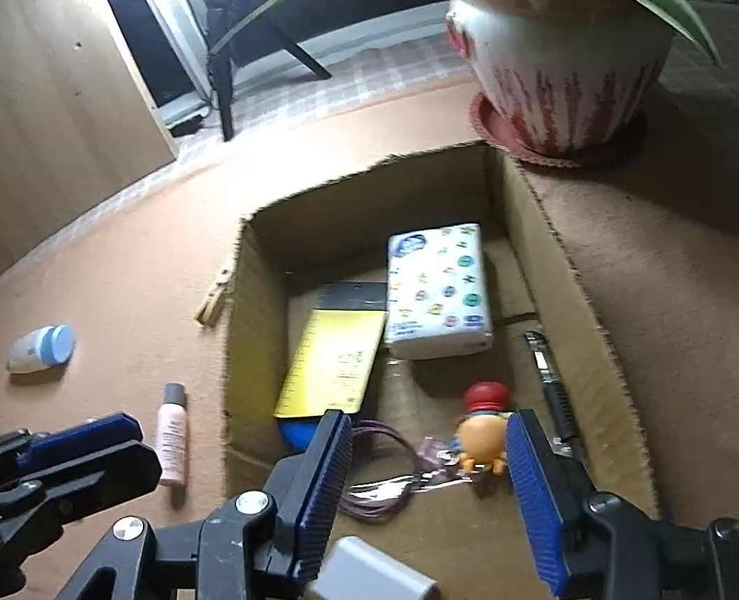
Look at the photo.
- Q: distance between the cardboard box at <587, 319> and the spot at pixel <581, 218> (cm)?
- Around 12.6 centimetres.
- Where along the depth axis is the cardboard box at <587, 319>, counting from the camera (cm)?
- Around 16.8 centimetres.
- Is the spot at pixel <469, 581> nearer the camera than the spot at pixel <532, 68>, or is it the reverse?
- The spot at pixel <469, 581>.
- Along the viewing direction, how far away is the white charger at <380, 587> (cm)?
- Around 15.9 centimetres.
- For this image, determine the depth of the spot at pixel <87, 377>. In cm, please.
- Around 33.4 centimetres.
